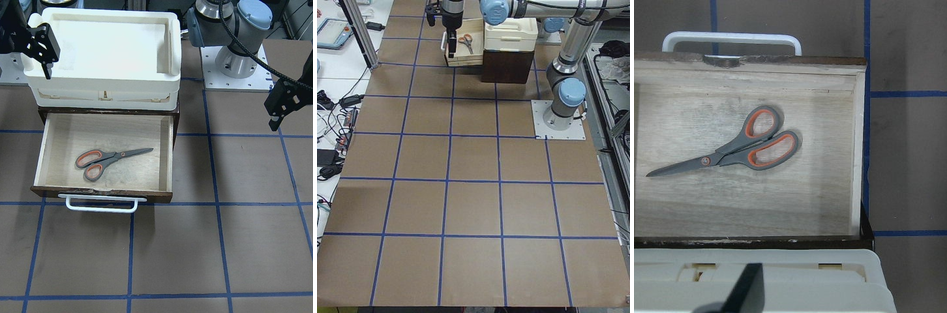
### How do I get my jaws over to the drawer at <858, 149>? Need all three directions.
right by 0.7 inches, up by 1.9 inches and forward by 7.5 inches

